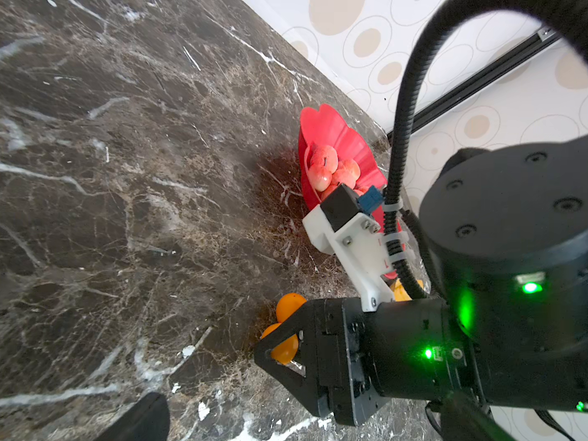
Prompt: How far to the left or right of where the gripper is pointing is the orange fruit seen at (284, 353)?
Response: left by 1.7 centimeters

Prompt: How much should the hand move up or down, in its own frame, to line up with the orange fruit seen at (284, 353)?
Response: down by 9.4 centimeters

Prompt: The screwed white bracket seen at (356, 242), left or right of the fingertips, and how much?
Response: right by 4.0 centimeters

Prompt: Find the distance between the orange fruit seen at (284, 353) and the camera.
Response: 23.8 centimeters

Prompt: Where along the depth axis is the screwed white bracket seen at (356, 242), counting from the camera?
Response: 21.2 centimeters

